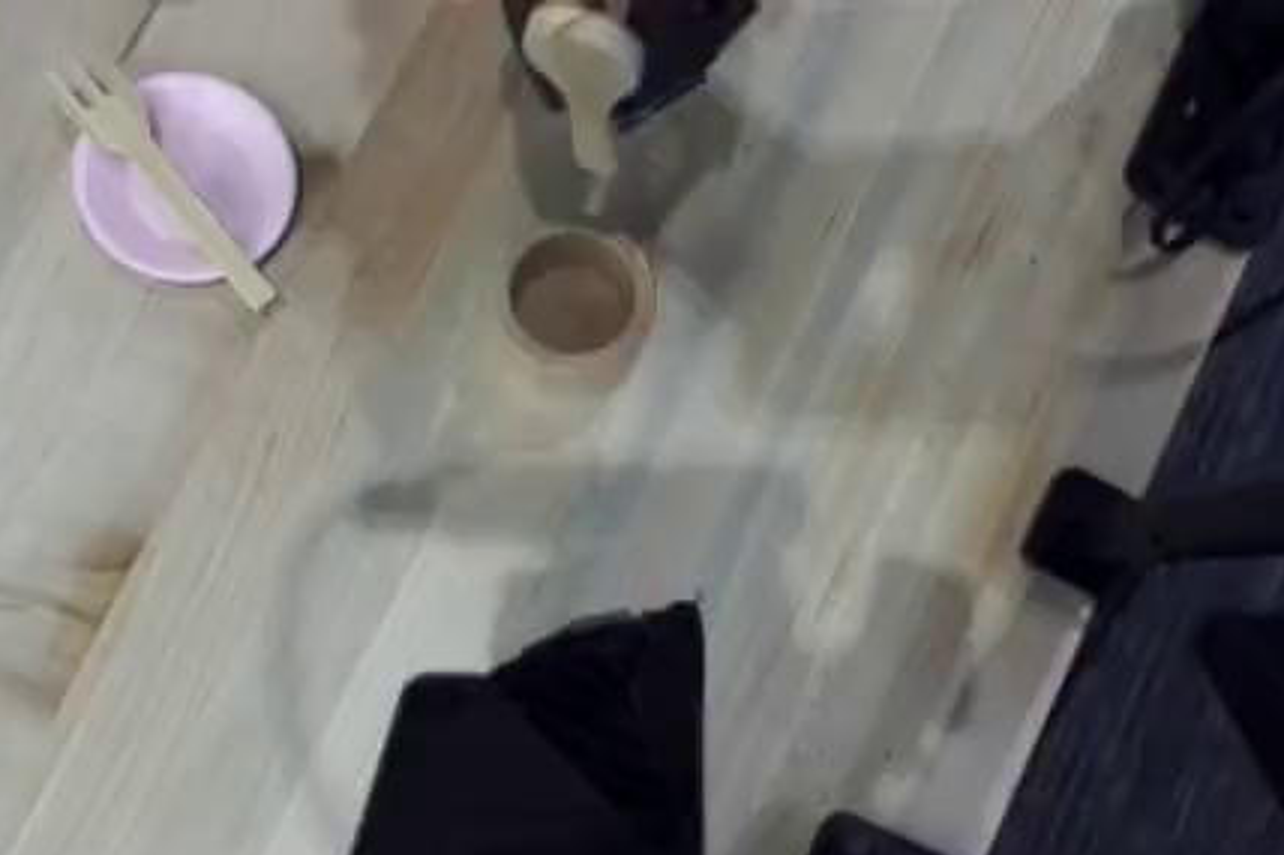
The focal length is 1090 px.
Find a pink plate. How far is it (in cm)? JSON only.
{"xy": [217, 130], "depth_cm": 41.6}
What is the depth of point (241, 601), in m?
0.42
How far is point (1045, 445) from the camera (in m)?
0.47
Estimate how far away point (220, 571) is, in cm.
41.7
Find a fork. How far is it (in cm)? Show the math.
Location: (103, 103)
Edges: (66, 65), (251, 258)
Apparent size = sqrt((251 - 66)^2 + (258 - 65)^2) = 267 px
True size ≈ 10.0 cm
Distance from the camera = focal length * true size / apparent size = 1090 * 10.0 / 267 = 40.8 cm
